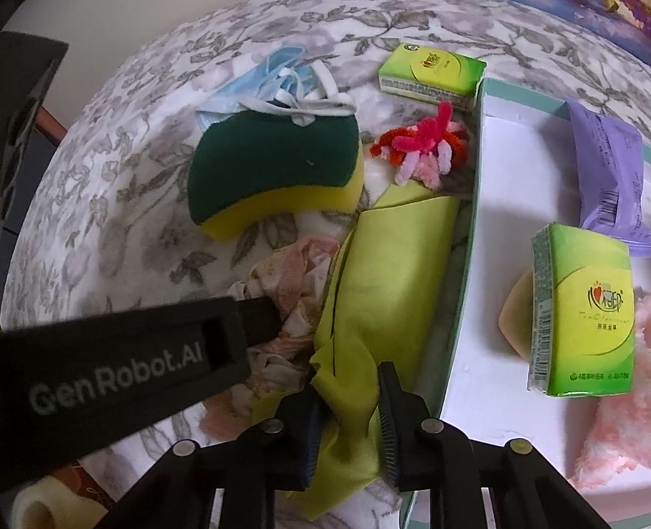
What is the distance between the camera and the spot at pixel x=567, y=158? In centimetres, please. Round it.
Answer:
13 centimetres
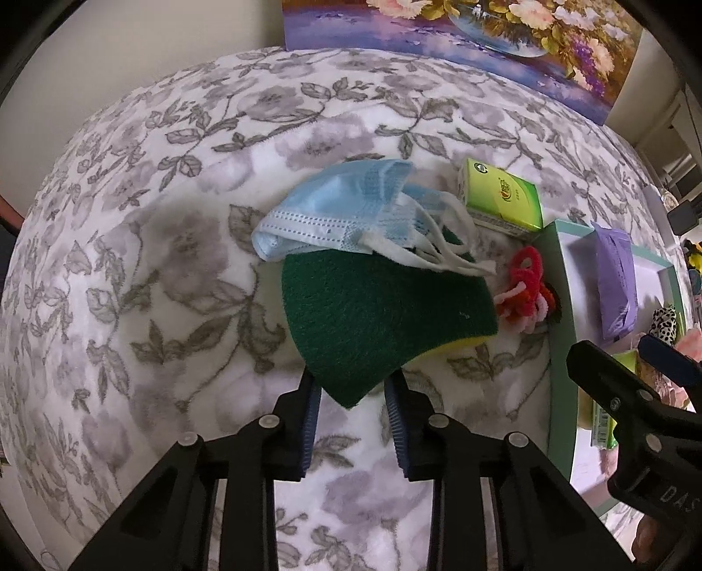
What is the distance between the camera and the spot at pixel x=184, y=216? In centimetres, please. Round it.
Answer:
17 centimetres
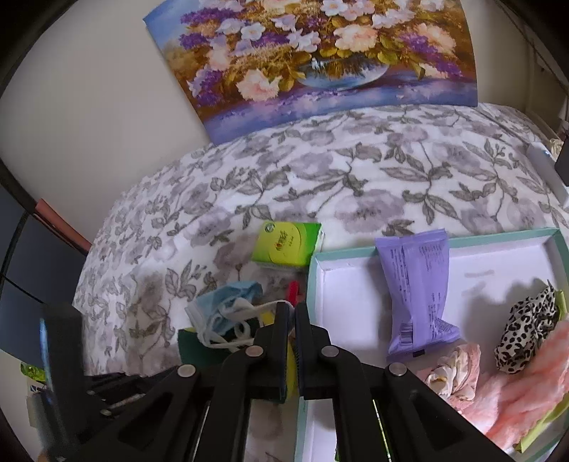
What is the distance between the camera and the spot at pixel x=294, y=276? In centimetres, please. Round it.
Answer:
22 centimetres
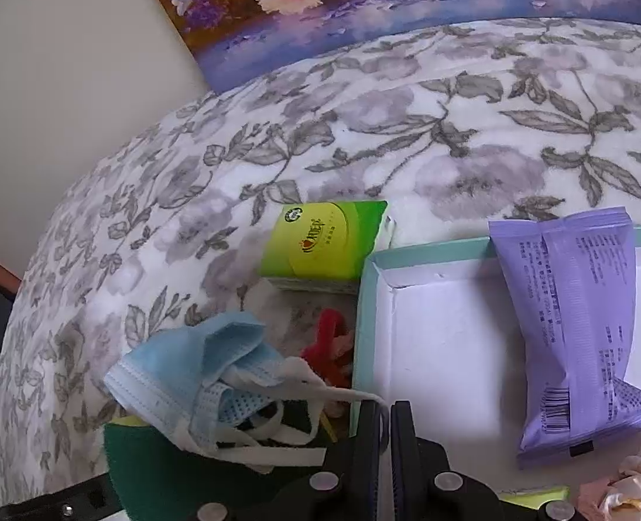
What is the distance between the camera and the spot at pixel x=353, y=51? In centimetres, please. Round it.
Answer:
35 centimetres
